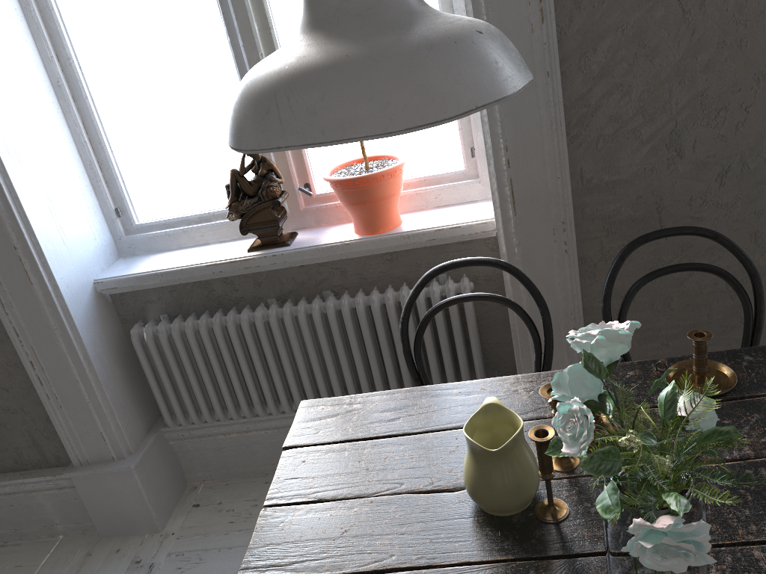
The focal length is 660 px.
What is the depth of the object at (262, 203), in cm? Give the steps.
Edges: (243, 153), (267, 249)
Real size ~ 31.9 cm
Size in the image = sqrt((267 - 243)**2 + (249 - 153)**2) = 99 px
Distance from the camera = focal length * real size / size in the image = 660 * 31.9 / 99 = 212.7 cm
